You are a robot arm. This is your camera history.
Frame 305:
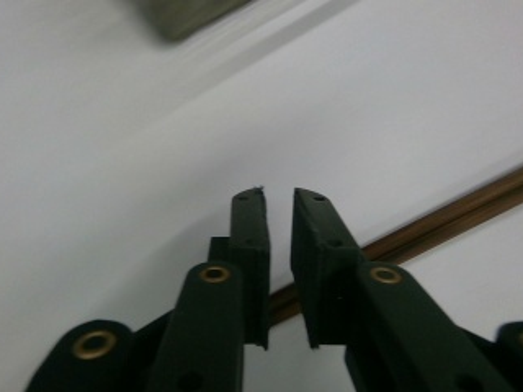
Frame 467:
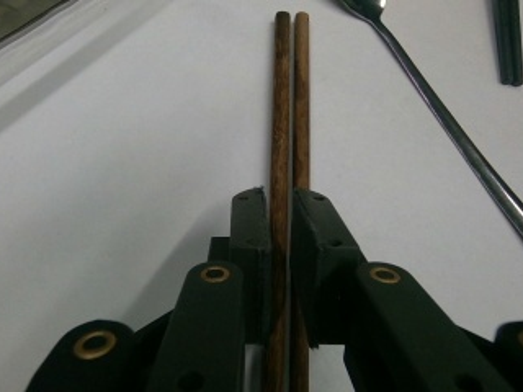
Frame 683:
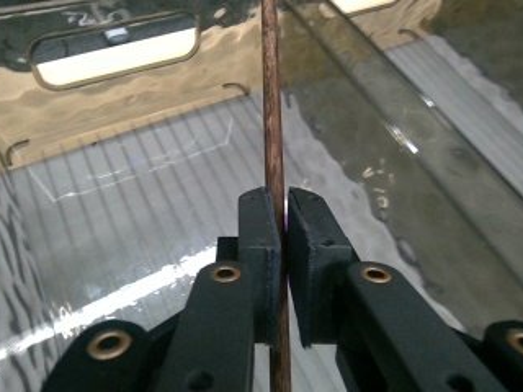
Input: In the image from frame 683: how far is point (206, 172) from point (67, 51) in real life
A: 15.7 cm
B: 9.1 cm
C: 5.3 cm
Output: B: 9.1 cm
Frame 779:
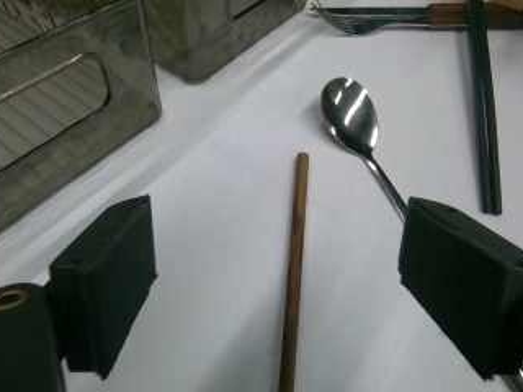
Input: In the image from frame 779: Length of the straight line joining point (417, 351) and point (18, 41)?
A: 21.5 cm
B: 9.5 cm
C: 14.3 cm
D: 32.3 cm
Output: D: 32.3 cm
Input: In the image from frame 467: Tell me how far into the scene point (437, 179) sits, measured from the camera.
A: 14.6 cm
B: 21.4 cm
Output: A: 14.6 cm
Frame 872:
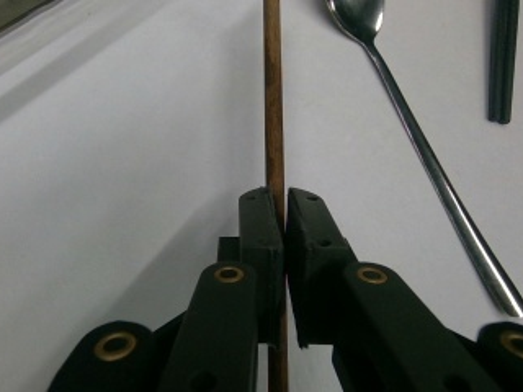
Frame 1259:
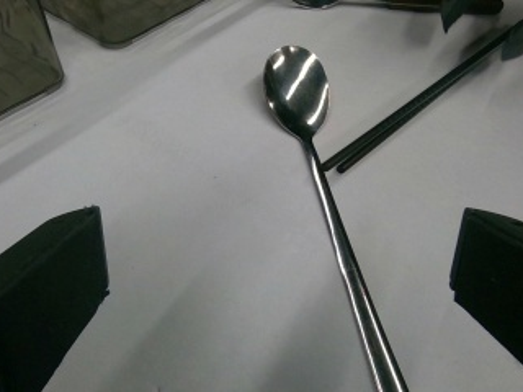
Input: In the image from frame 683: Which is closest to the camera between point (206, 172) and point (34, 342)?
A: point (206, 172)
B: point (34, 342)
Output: B: point (34, 342)
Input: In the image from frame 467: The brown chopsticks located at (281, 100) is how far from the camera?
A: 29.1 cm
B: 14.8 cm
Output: B: 14.8 cm
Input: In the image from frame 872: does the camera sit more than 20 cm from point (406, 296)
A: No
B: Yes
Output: A: No
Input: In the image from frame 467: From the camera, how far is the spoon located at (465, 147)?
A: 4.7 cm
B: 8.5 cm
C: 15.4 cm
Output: C: 15.4 cm
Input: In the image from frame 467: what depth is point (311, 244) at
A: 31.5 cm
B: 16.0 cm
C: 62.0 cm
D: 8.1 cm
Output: D: 8.1 cm
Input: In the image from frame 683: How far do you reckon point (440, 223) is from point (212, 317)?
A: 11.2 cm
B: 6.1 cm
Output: A: 11.2 cm
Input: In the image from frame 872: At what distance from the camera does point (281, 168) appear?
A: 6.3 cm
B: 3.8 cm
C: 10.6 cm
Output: C: 10.6 cm
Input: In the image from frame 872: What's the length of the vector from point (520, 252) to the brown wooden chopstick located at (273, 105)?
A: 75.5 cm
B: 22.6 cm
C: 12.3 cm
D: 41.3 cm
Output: C: 12.3 cm
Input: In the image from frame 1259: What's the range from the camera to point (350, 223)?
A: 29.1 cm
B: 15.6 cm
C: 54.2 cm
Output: B: 15.6 cm
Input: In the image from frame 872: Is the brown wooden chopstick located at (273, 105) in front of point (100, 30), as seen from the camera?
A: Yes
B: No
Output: A: Yes
